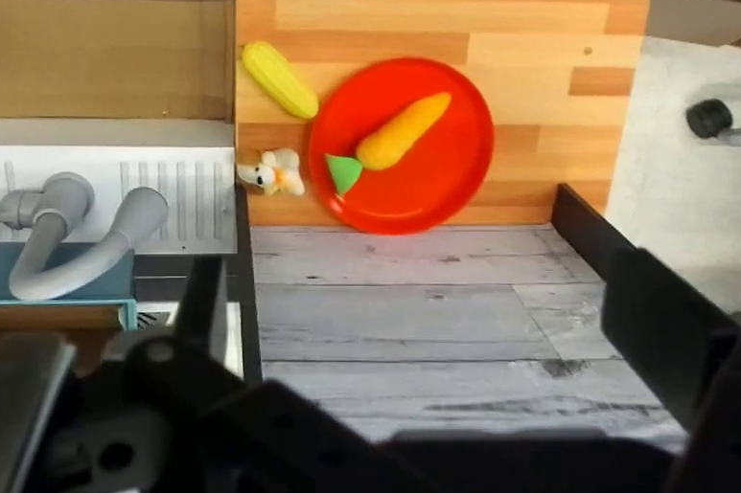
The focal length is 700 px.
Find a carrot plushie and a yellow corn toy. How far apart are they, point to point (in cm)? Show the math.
Carrot plushie: at (405, 130), depth ≈ 68.5 cm
Yellow corn toy: at (279, 79), depth ≈ 64.5 cm
Difference across the image ≈ 12.8 cm
Depth difference = 68.5 - 64.5 = 4.0 cm
Distance = √(difference across the image² + depth difference²) = √(12.8² + 4.0²) = 13.4 cm
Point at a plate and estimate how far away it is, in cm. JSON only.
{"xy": [439, 185], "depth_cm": 71.8}
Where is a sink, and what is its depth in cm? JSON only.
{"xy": [71, 132], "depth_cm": 71.8}
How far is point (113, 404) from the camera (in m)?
0.110
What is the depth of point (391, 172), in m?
0.711
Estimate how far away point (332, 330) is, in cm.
56.3
